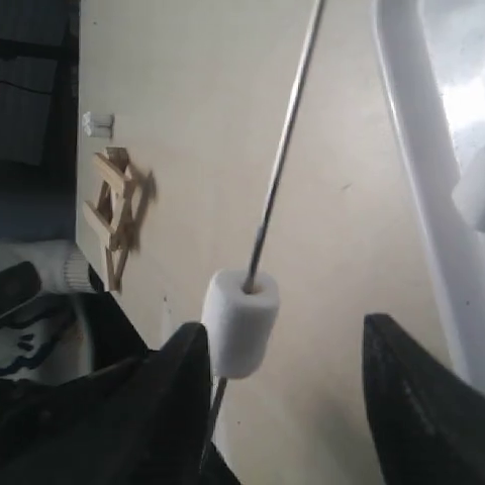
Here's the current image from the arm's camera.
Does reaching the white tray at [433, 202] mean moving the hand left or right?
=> To reach the white tray at [433, 202], the hand has to go right.
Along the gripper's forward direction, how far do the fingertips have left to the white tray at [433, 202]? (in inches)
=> The approach depth from the fingertips to the white tray at [433, 202] is about 3.3 in.
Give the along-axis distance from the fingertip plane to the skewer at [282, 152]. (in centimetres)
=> Ignoring sideways offset, the skewer at [282, 152] is ahead of the fingertips along the tool axis by 18.4 cm.
